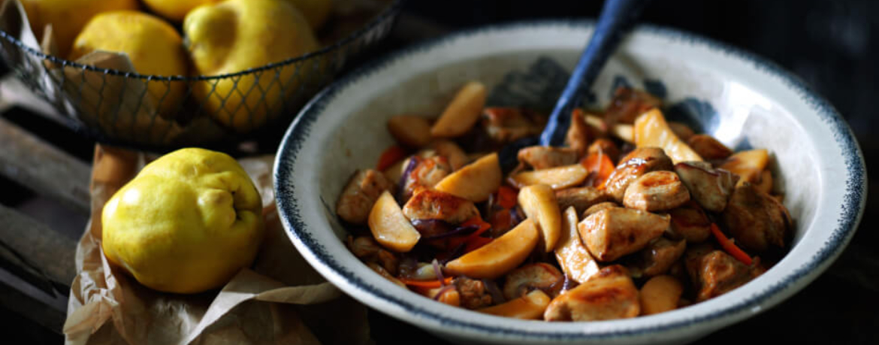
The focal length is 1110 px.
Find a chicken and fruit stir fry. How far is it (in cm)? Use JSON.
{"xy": [564, 212], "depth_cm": 58.1}
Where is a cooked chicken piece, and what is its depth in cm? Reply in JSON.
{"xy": [598, 298], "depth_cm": 51.5}
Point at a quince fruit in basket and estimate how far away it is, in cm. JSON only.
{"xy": [184, 222], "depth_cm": 54.3}
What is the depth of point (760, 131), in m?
0.642
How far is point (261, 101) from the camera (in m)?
0.657
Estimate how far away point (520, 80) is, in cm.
73.0
